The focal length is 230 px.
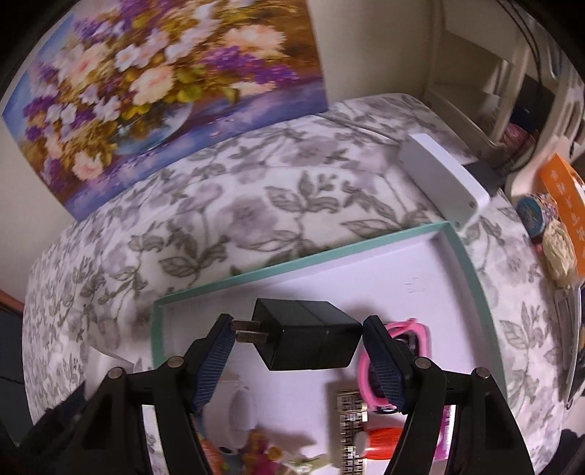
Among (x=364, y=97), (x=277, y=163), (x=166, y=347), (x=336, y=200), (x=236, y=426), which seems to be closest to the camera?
(x=236, y=426)

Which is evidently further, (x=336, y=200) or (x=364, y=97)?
(x=364, y=97)

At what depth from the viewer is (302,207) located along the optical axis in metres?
0.232

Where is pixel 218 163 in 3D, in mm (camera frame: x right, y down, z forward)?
(-110, -133, 287)

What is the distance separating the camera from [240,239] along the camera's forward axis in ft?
0.749

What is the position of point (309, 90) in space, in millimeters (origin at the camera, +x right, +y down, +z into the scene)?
(19, -248, 267)

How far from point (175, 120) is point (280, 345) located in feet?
1.134

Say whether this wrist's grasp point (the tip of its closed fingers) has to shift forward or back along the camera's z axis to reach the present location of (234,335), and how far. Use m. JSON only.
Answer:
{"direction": "back", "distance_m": 0.018}

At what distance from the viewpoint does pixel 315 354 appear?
105mm

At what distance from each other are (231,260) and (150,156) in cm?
26.0

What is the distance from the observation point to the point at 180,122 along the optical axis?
0.265 meters

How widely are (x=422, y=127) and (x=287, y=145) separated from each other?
213 mm

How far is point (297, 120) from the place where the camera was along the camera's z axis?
0.992 ft

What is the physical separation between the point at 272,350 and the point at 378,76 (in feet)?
1.571

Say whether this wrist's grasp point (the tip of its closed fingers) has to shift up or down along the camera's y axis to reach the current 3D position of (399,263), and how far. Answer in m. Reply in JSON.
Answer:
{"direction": "up", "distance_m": 0.031}

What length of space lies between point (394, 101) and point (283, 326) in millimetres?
410

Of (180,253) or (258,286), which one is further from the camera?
(180,253)

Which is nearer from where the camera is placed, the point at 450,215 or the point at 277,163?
the point at 450,215

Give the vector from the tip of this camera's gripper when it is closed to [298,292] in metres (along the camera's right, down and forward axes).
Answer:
(0.001, -0.006, 0.064)

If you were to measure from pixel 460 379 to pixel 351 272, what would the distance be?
0.449ft

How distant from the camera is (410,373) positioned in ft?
0.221

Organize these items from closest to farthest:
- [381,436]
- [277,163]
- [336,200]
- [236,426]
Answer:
[381,436] → [236,426] → [336,200] → [277,163]

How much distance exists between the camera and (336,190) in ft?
0.767

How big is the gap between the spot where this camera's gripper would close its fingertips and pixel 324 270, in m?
0.075

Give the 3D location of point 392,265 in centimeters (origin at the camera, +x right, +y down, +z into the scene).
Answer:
(8.7, 0.7, 18.9)

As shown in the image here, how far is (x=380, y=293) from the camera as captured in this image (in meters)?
0.181

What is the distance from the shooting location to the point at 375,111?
0.951ft
